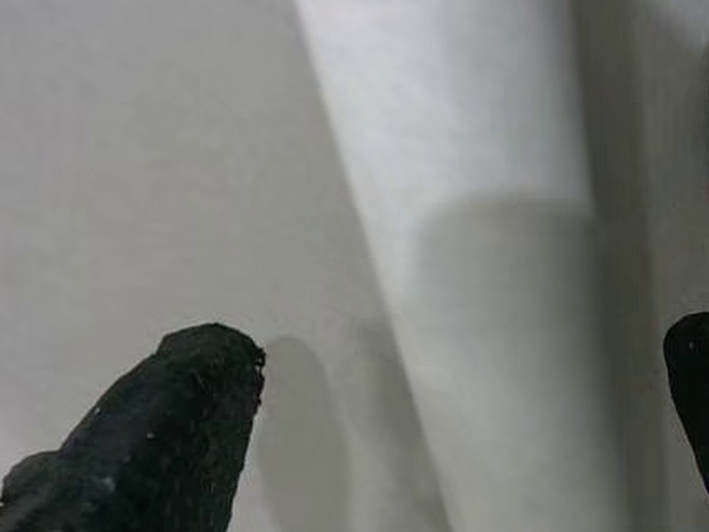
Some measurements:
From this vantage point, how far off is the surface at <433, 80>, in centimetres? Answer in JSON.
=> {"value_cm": 8.5}
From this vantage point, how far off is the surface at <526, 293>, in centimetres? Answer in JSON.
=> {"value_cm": 9.5}
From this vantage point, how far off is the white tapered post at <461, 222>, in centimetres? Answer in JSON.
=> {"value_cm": 9.2}
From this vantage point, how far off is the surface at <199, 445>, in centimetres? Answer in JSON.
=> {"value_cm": 7.8}
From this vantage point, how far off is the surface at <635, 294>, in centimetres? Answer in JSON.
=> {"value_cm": 11.6}
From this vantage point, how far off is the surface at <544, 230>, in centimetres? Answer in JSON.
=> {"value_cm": 9.3}
